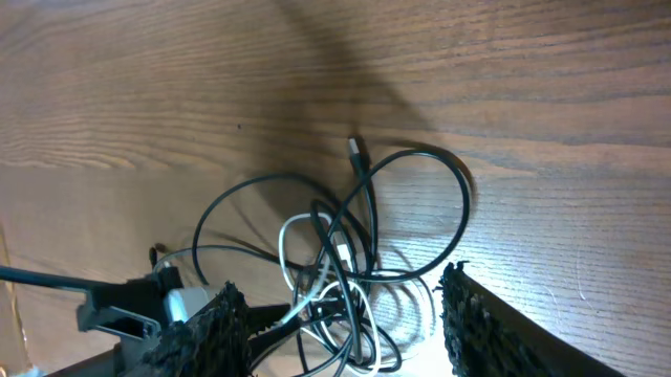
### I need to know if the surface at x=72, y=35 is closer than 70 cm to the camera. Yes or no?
yes

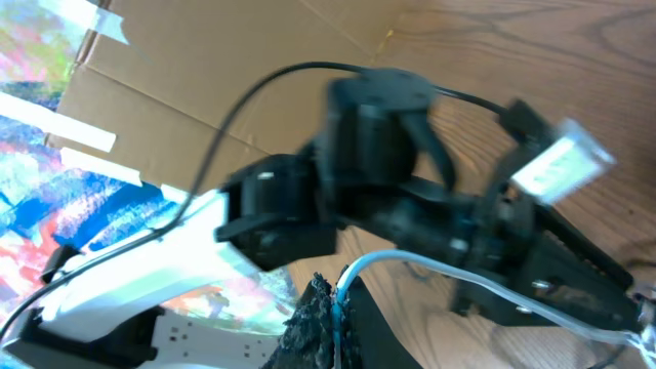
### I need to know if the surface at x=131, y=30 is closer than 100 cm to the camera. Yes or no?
yes

